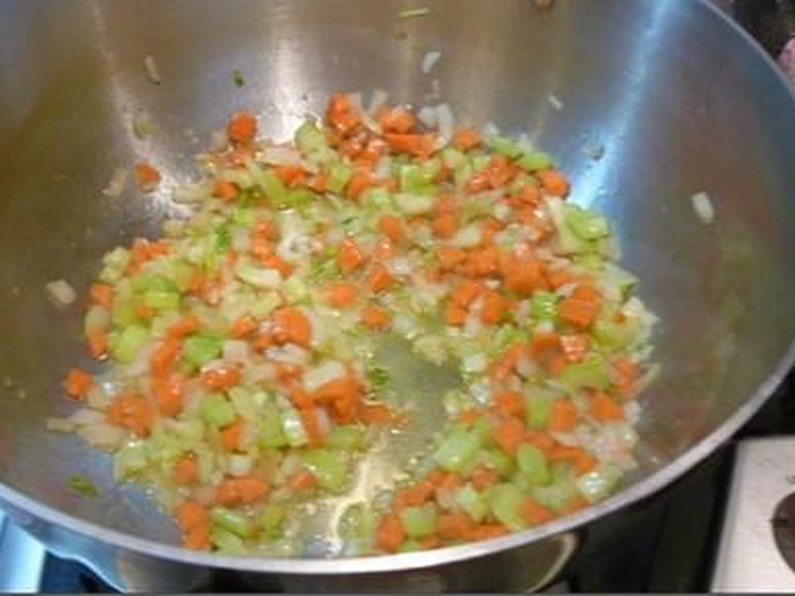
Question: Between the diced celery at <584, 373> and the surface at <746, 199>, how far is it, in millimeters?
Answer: Close to 78 millimeters.

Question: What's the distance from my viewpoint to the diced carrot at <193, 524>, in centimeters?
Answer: Around 44.4 centimeters.

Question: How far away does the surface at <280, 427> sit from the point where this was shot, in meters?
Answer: The camera is 0.469 meters from the surface at <280, 427>.

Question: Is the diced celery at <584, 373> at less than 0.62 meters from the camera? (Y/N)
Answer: Y

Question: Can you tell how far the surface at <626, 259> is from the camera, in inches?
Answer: About 20.2 inches from the camera.

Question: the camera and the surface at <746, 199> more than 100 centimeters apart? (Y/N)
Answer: N

